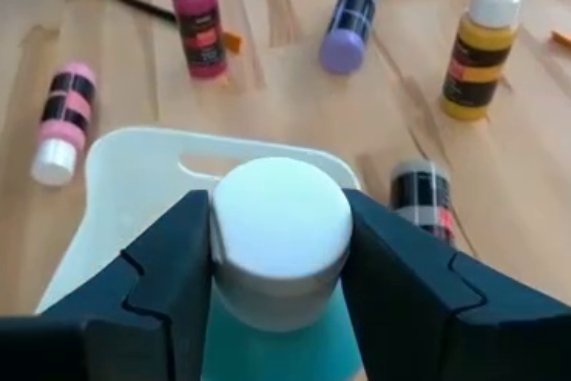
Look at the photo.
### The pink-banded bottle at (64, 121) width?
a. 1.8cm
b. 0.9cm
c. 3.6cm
c

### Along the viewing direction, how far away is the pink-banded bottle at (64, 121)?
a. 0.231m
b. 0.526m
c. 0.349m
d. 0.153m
c

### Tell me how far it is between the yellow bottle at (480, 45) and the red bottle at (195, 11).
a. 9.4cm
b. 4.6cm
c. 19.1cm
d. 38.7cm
c

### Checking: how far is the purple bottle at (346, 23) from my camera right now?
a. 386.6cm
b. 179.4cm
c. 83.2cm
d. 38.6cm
d

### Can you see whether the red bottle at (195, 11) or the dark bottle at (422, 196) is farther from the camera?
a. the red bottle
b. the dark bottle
a

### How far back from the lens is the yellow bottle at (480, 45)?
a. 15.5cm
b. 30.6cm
b

